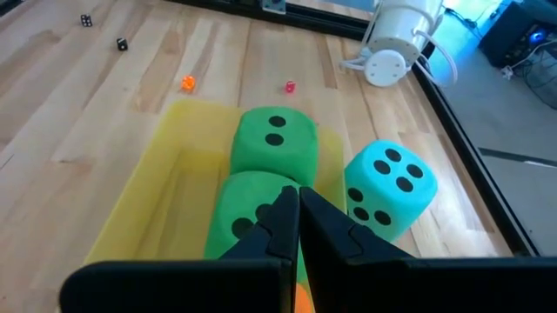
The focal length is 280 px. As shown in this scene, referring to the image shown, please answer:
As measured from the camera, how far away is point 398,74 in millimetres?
501

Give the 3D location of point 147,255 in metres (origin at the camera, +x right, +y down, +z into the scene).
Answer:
(-0.115, 0.089, 0.255)

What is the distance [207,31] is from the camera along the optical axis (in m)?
0.530

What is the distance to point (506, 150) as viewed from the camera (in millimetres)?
2064

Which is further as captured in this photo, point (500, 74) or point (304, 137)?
point (500, 74)

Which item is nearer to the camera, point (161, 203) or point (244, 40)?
point (161, 203)

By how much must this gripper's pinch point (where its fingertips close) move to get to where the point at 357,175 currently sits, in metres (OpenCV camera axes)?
(0.068, -0.001, 0.162)

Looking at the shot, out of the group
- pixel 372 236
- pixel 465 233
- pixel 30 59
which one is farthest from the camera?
pixel 30 59

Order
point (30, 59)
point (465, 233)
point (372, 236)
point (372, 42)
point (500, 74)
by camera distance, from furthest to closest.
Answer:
1. point (500, 74)
2. point (372, 42)
3. point (30, 59)
4. point (465, 233)
5. point (372, 236)

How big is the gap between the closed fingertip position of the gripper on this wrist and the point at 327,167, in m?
0.191

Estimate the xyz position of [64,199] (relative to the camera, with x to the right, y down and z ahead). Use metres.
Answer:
(-0.203, 0.042, 0.272)

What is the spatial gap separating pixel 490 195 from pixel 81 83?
1.885 feet

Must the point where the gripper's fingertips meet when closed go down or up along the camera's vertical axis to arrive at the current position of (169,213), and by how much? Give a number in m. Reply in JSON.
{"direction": "down", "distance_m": 0.039}

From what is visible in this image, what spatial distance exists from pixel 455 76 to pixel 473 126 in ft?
7.014

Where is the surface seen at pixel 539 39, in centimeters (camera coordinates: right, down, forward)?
(260.2, -115.1, 277.0)

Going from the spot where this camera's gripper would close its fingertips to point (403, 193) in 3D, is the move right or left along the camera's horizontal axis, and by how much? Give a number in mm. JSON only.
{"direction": "right", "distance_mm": 108}

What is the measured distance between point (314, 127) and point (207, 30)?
36.4cm

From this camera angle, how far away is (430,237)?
333mm

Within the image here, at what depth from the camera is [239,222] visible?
204 millimetres

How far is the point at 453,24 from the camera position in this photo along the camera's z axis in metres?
3.643

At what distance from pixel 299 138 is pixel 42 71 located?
0.364 metres

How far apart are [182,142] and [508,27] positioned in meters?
3.778

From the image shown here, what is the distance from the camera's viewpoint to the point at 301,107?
440 millimetres

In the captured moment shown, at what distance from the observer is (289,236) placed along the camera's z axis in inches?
2.68

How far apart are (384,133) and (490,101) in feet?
9.066

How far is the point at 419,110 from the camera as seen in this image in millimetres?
504

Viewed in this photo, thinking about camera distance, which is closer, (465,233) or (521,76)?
(465,233)
